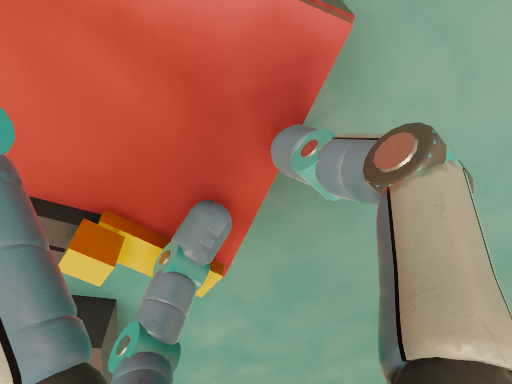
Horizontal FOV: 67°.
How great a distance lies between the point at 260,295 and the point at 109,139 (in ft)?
0.546

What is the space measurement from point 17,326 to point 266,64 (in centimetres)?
8.7

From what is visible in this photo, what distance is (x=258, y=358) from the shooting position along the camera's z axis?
30.4 cm

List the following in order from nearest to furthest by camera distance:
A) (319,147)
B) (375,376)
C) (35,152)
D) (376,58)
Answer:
(319,147) < (35,152) < (376,58) < (375,376)

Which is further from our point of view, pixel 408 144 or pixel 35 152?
pixel 35 152

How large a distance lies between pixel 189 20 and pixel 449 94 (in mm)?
125

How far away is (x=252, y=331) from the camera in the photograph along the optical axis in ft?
0.921

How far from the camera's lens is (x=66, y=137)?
0.120m

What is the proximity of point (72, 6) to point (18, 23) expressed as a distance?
0.051 feet

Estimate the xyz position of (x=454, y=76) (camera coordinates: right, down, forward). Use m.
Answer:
(0.086, -0.050, 0.166)

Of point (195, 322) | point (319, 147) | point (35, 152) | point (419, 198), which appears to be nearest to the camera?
point (419, 198)

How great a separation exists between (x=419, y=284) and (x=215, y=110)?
0.267 ft

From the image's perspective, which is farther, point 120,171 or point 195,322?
point 195,322

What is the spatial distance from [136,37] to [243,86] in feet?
0.103

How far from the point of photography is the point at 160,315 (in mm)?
112

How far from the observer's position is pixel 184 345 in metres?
0.290

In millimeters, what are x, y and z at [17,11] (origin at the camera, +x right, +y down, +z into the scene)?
(-61, -46, 98)

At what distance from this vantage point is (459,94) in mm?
171

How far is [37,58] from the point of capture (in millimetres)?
105

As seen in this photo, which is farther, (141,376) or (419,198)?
(141,376)

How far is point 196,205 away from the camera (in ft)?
0.426

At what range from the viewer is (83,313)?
242mm

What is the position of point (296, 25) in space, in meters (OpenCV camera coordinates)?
(0.011, -0.044, 0.101)
